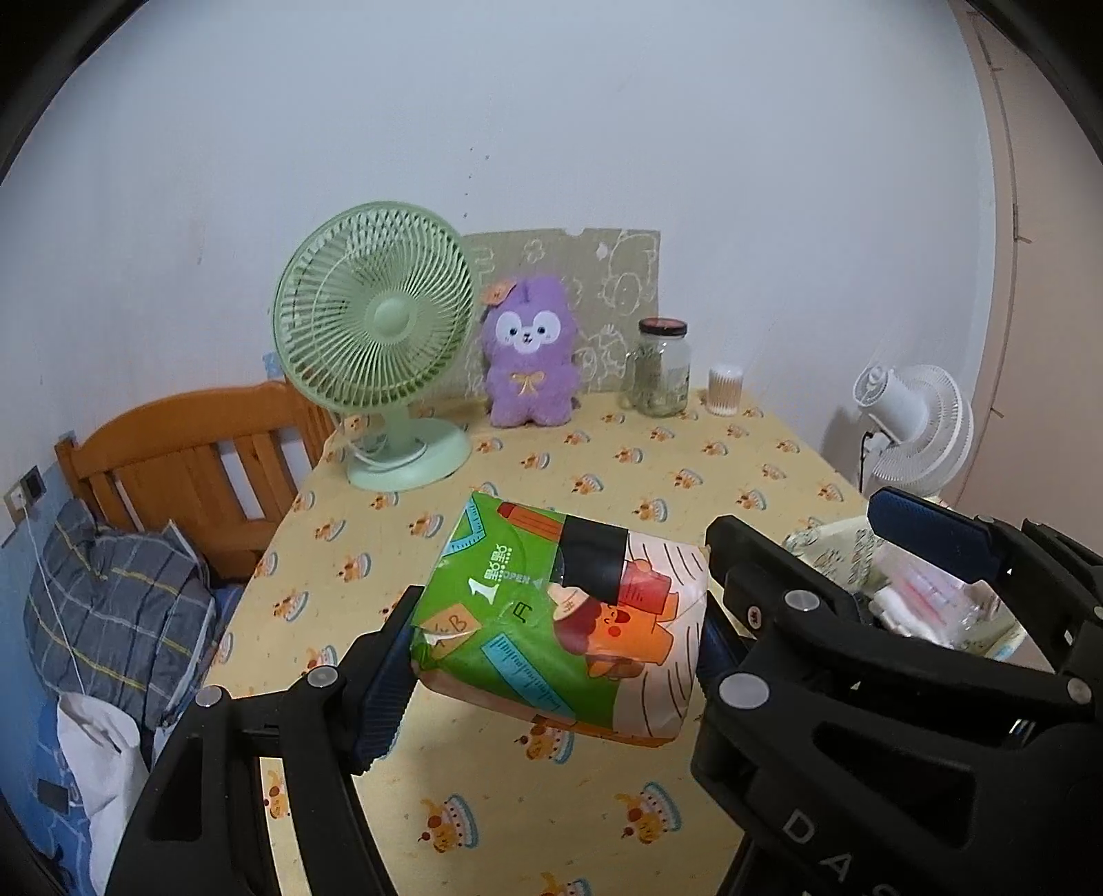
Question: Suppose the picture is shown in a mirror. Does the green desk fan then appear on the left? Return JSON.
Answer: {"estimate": "no"}

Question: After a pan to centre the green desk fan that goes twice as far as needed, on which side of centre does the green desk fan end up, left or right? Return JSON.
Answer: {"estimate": "right"}

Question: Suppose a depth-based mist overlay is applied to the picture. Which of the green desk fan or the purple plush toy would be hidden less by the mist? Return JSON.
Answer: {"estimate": "the green desk fan"}

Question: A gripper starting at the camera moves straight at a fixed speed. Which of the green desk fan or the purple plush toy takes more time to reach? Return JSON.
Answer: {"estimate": "the purple plush toy"}

